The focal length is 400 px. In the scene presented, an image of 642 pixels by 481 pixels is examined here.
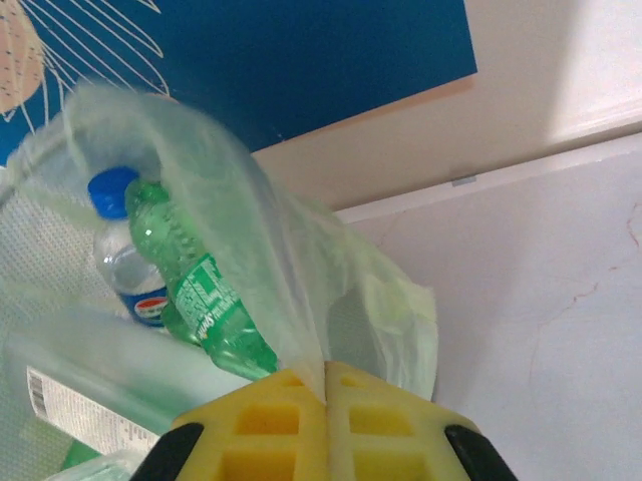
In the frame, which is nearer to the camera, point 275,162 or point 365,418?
point 365,418

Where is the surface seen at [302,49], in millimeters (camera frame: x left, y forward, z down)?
(11, 258, -126)

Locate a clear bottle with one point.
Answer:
(91, 396)

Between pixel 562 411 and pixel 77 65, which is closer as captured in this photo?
pixel 77 65

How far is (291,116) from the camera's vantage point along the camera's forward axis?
32.1cm

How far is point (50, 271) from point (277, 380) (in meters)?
0.235

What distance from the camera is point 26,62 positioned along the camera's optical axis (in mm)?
259

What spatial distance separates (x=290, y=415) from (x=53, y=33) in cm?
28.1

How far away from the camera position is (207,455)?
0.056 m

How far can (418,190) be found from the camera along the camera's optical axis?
0.422 metres

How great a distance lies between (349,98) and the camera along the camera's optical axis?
0.995ft

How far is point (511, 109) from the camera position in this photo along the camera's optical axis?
0.321 metres

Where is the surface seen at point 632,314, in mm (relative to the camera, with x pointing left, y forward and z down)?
(-244, 303, 57)

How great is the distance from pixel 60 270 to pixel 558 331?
1.230 ft

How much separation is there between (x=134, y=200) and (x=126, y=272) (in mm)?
41

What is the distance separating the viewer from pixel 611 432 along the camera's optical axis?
288 mm

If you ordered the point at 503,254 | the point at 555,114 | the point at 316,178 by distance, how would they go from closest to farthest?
the point at 555,114 → the point at 503,254 → the point at 316,178

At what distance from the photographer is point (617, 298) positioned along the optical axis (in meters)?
0.311
